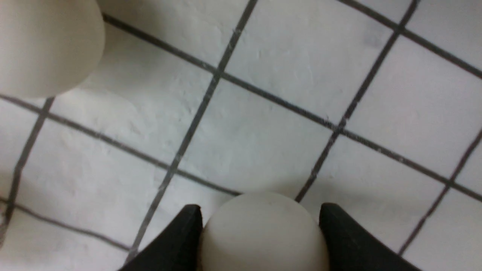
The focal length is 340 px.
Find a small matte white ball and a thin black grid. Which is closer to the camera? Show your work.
Small matte white ball: pixel (263, 236), depth: about 9.3 cm
Thin black grid: pixel (374, 14), depth: about 11.5 cm
Depths: 9.3 < 11.5
Answer: small matte white ball
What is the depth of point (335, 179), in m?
0.13
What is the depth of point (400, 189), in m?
0.13
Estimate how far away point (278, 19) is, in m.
0.11
